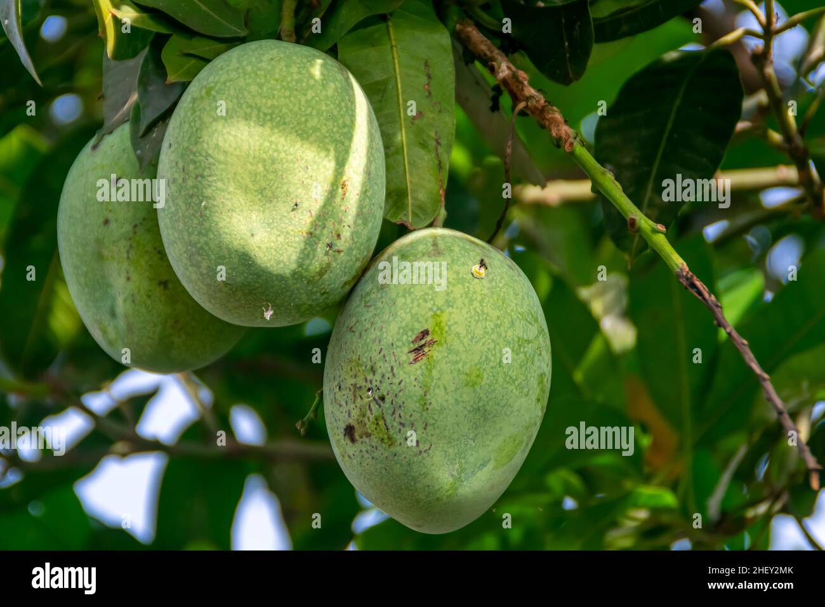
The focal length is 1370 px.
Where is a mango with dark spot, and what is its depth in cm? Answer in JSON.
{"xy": [437, 379], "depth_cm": 49.9}
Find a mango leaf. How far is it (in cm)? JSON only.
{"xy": [668, 135], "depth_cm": 64.6}
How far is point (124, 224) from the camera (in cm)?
55.0
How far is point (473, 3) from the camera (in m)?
0.57
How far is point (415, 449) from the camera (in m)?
0.50
